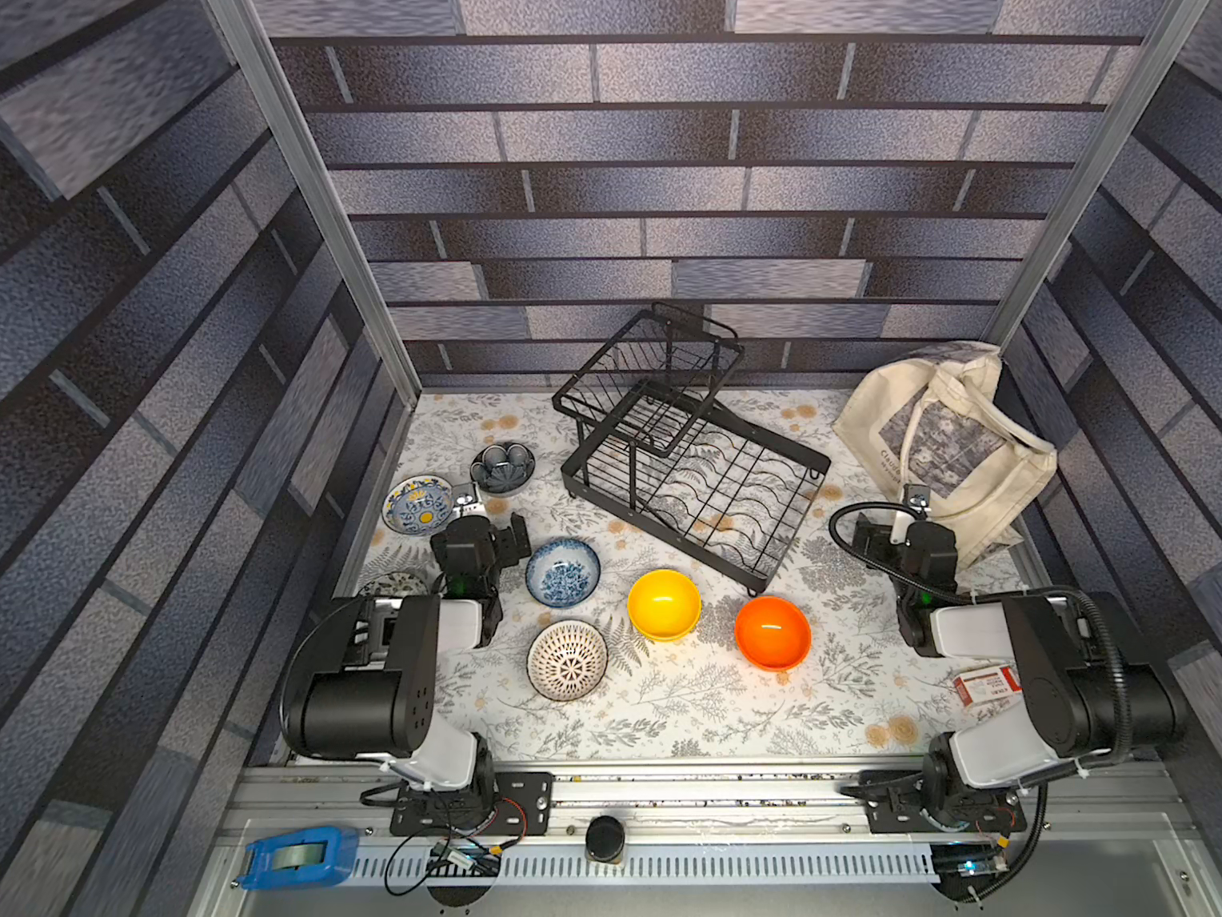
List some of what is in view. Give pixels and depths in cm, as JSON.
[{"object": "yellow plastic bowl", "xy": [663, 605], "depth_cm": 91.0}, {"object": "dark grey-blue ceramic bowl", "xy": [499, 466], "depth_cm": 108.2}]
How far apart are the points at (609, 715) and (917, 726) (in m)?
0.437
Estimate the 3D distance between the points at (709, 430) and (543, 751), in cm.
63.6
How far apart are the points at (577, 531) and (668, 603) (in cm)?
22.3
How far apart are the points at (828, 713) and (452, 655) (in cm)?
56.4
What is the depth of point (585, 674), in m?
0.847
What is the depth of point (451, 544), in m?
0.726
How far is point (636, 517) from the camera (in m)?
0.966
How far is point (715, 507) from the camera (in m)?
1.032
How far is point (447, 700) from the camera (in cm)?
84.2
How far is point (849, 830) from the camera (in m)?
0.736
